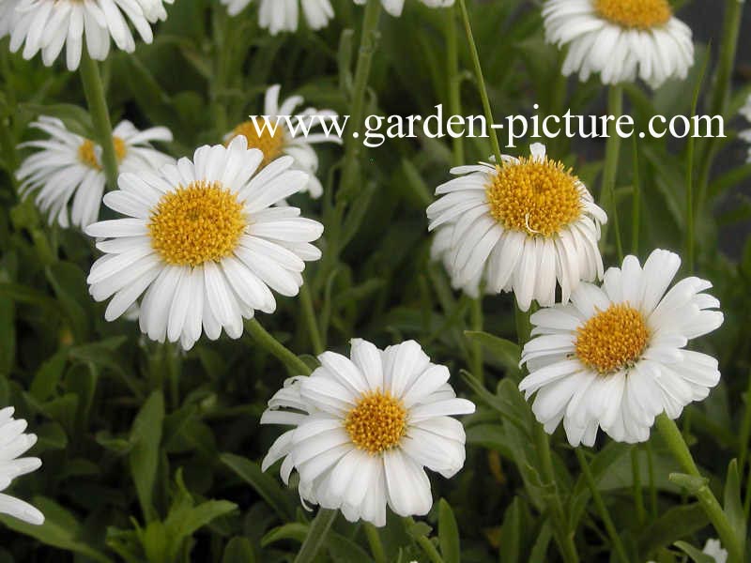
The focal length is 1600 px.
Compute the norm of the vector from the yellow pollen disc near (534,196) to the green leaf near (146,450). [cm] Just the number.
10.5

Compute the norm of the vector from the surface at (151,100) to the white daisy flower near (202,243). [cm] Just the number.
16.3

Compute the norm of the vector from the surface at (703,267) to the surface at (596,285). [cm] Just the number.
11.0

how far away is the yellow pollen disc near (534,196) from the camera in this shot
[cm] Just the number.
27.1

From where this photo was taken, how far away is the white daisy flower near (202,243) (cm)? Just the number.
27.0

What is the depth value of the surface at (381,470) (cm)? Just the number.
25.5

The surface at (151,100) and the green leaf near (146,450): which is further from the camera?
surface at (151,100)

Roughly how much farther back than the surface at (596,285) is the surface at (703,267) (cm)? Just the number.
10.3

